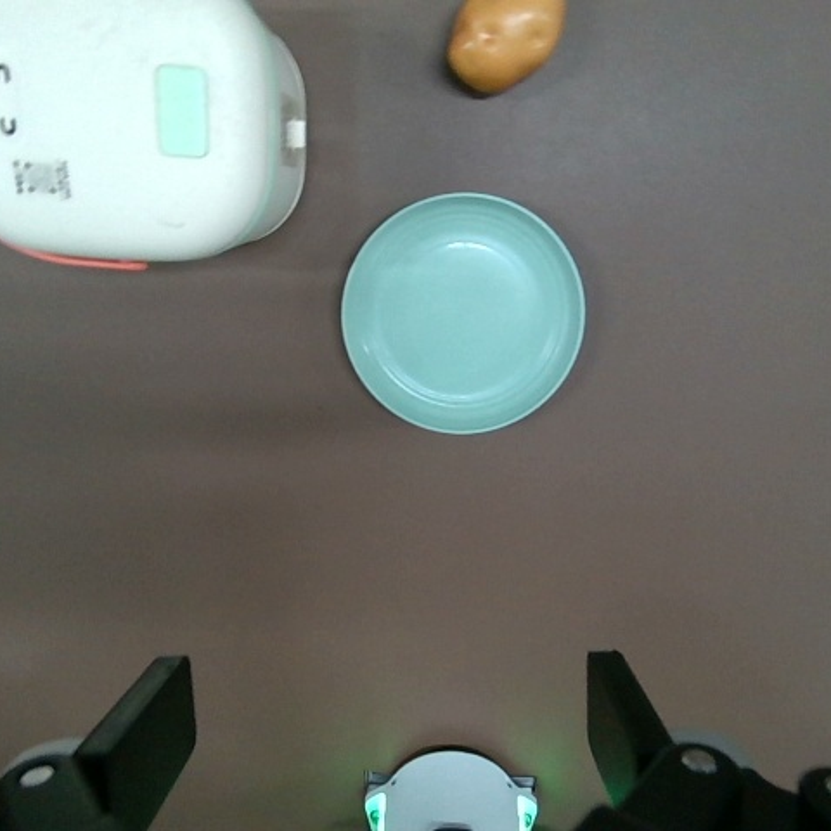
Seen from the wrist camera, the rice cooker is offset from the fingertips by 6.7 inches to the left.
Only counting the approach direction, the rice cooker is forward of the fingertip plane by 8.7 inches.
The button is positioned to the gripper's left.
